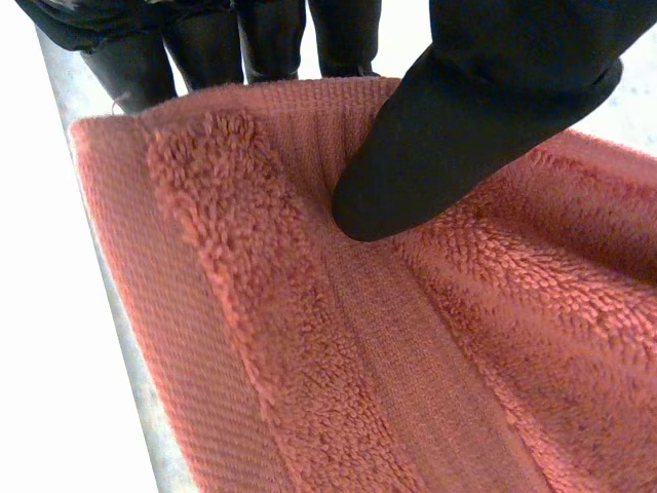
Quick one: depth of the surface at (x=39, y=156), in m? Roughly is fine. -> 0.70 m
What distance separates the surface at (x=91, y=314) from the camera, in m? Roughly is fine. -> 0.65 m
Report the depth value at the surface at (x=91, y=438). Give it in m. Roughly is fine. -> 0.55 m
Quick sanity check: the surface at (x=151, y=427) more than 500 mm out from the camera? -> yes
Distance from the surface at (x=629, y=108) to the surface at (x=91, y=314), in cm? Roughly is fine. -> 104 cm
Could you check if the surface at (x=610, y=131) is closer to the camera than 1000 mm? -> yes
